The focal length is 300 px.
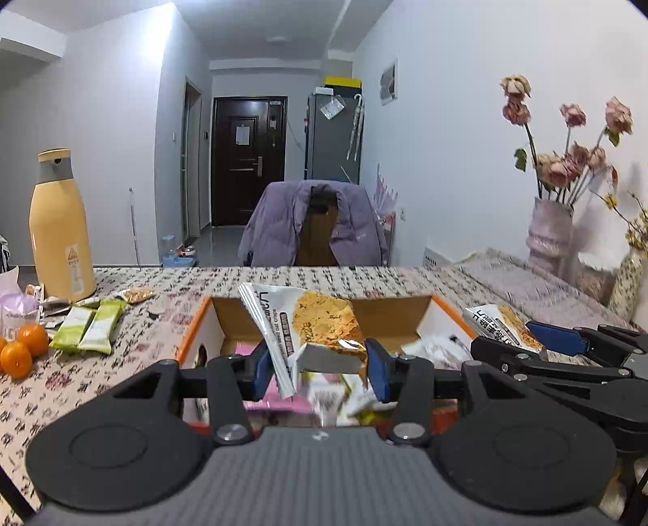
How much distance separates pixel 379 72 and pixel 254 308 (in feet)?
9.10

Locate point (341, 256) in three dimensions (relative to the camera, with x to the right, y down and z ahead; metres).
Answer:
(0.080, -0.056, 1.248)

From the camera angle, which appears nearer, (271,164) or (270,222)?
(270,222)

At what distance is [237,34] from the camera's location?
2.78 metres

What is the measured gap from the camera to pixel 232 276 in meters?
0.65

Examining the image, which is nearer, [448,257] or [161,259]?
[448,257]

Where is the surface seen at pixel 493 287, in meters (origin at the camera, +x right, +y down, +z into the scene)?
(0.402, 0.041, 0.630)

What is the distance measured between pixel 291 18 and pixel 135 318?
3433 millimetres

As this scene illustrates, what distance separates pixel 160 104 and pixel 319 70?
2.67 m

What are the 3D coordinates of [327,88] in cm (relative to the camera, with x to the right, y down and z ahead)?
(5.5, -184.7, 269.9)

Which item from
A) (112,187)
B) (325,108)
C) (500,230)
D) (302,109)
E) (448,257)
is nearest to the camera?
(500,230)

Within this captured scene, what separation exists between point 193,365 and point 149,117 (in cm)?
270.5

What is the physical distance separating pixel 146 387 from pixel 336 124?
3.14 metres

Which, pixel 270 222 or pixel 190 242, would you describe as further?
pixel 190 242

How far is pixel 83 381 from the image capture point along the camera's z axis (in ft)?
0.90

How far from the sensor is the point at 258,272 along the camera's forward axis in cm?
67.9

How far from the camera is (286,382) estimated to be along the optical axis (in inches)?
4.88

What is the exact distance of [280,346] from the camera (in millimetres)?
134

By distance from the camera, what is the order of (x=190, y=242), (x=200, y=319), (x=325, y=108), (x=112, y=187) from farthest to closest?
(x=190, y=242) → (x=325, y=108) → (x=112, y=187) → (x=200, y=319)

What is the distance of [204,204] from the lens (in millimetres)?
4236

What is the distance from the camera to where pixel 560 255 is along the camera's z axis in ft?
2.03

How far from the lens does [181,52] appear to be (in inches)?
92.39

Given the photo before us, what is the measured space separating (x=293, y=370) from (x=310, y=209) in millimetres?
1168
